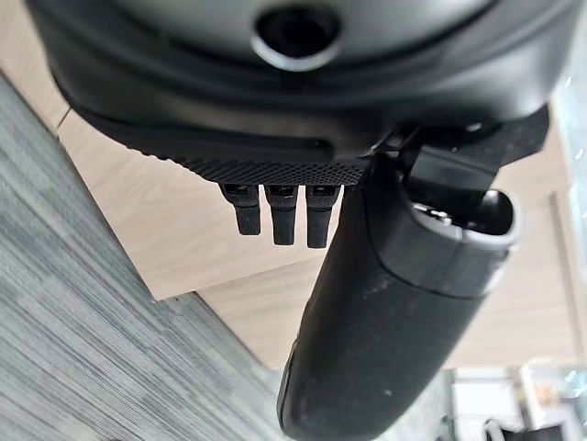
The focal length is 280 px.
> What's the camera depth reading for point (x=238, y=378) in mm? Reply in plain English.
868 mm.
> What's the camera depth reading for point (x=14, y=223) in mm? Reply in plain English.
547 mm.
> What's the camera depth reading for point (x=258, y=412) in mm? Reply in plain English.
889 mm.
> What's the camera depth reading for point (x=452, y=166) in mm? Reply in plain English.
52 mm.
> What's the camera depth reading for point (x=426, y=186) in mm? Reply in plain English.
56 mm.
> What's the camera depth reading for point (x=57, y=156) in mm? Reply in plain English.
632 mm.
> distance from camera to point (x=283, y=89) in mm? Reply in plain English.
That's 46 mm.
